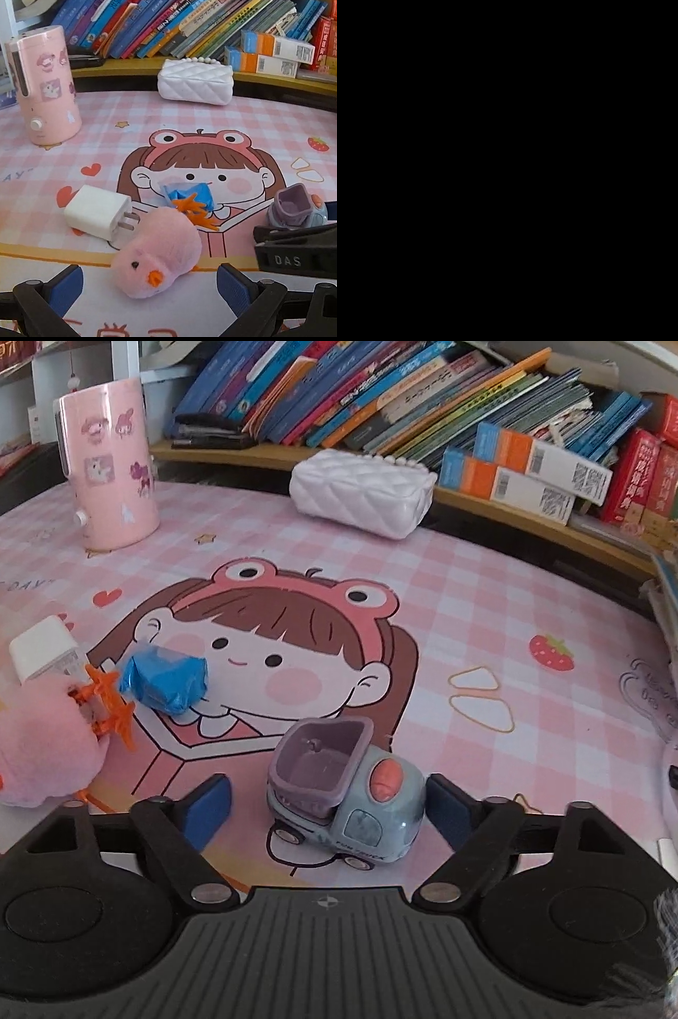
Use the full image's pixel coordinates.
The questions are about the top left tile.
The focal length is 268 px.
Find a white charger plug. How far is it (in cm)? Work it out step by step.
Position in the image: (98, 215)
Endpoints: (91, 235), (113, 192)
Size in pixels = √((113 − 91)² + (235 − 192)²) = 48 px
True size ≈ 4.4 cm
Depth = focal length × true size ÷ size in pixels = 268 × 4.4 ÷ 48 = 24.6 cm
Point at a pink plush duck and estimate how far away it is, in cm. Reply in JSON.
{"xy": [158, 259], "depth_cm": 17.8}
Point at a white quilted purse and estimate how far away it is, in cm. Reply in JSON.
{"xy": [195, 80], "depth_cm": 37.5}
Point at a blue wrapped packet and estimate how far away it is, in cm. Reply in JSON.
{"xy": [187, 193], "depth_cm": 24.3}
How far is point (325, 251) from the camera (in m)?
0.12
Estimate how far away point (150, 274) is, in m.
0.17
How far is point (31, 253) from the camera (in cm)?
23.0
